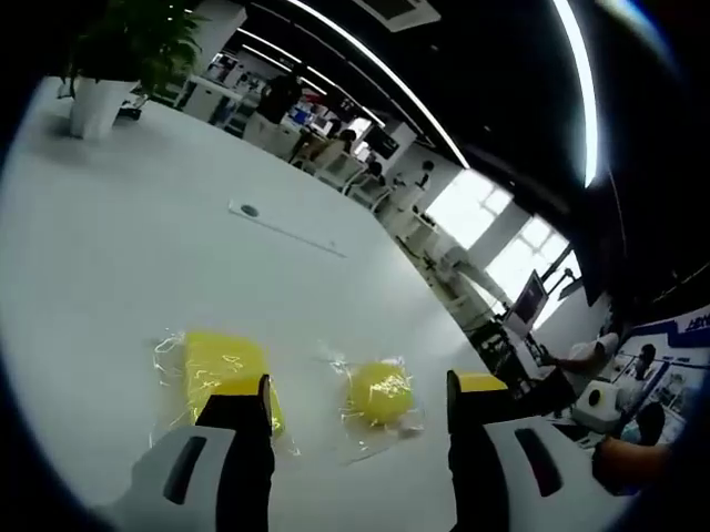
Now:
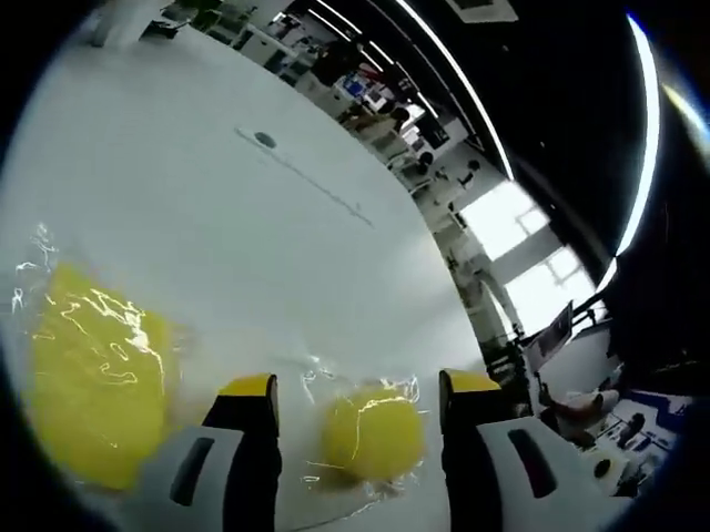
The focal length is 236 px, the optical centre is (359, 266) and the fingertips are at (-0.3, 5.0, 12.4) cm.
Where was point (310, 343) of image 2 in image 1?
[328, 344]
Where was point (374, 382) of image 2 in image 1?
[372, 362]
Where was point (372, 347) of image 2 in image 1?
[368, 341]
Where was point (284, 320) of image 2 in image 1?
[309, 334]
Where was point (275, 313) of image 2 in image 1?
[303, 330]
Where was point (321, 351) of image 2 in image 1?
[337, 347]
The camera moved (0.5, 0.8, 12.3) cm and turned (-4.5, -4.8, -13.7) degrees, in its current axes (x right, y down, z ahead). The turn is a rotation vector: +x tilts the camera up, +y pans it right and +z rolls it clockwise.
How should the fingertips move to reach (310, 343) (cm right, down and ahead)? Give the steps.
Same point in image 1: (328, 344)
Lens distortion: too large to triangulate
Estimated depth ~ 18.4 cm
Right of the camera ~ -4.0 cm
Down from the camera ~ 6.3 cm
Offset = (right, down, depth) - fingertips = (-4.0, 6.3, 18.4) - (-0.3, 5.0, 12.4) = (-3.7, 1.3, 6.0) cm
Between the fingers? no
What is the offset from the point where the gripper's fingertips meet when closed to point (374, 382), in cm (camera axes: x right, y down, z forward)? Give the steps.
Same point in image 1: (372, 362)
Lens distortion: small
Without the rotation = (372, 362) rotated by (4.5, 4.8, 13.7) degrees = (371, 344)
Disparity in y = 344 - 382 = -38 px
Pixels from centre = 344 - 266 = 78 px
Depth = (focal length * move down - pixels from centre * move ahead) / disparity = (236 * 0.8 - 78 * 12.3) / (-38) = (188.8 - 959.4) / (-38) = -770.6 / (-38) = 20.3 cm
Right of the camera ~ 1.4 cm
Down from the camera ~ 11.0 cm
Offset = (right, down, depth) - fingertips = (1.4, 11.0, 20.3) - (-0.3, 5.0, 12.4) = (1.7, 6.0, 7.9) cm
Between the fingers? no
